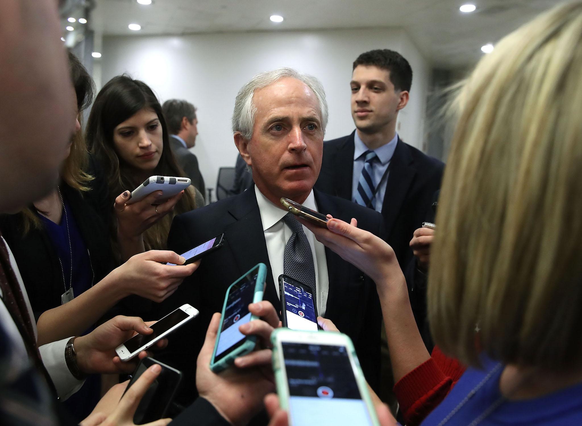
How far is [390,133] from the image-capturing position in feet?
11.0

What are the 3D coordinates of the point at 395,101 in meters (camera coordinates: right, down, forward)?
(0.82, -0.88, 3.56)

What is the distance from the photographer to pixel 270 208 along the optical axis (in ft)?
5.91

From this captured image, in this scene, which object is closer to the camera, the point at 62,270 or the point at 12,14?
the point at 12,14

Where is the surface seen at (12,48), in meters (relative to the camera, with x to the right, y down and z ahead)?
(-0.37, -0.22, 0.60)

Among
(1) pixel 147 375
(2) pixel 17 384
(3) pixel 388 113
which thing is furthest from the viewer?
(3) pixel 388 113

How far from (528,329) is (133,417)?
0.80 metres

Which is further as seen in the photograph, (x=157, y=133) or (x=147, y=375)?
(x=157, y=133)

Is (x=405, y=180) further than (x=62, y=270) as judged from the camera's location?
Yes

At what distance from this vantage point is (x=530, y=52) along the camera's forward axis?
25.5 inches

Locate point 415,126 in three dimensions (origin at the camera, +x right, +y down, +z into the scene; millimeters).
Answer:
(2596, -1787, 9391)

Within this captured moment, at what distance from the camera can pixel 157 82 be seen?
8.35 metres

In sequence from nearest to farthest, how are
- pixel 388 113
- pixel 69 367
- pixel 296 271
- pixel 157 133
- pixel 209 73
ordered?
1. pixel 69 367
2. pixel 296 271
3. pixel 157 133
4. pixel 388 113
5. pixel 209 73

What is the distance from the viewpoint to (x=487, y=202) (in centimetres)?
67

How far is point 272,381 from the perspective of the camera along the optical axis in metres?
0.94

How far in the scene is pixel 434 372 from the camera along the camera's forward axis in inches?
47.2

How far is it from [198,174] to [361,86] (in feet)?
5.43

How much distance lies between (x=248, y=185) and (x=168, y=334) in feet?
13.3

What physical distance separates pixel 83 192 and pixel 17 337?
3.90 feet

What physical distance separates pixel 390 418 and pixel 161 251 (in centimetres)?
92

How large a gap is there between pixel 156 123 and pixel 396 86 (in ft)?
6.41

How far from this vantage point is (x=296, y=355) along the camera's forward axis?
0.78 meters

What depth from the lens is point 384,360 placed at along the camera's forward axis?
2473 mm
